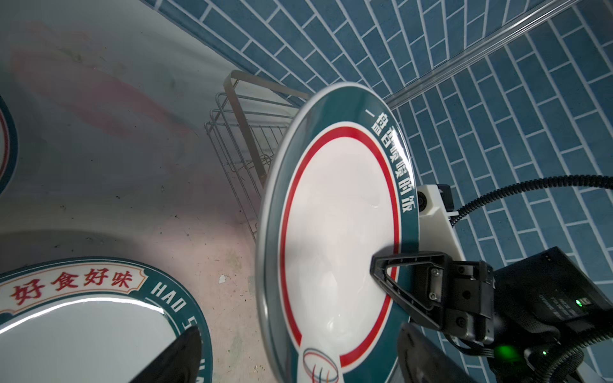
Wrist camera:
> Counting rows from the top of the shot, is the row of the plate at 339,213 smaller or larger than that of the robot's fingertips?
The row number is smaller for the plate at 339,213.
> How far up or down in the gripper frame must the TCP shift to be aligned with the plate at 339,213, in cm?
Just 1.4 centimetres up.
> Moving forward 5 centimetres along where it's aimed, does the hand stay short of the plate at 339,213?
Yes.
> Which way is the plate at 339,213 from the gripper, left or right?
Right!
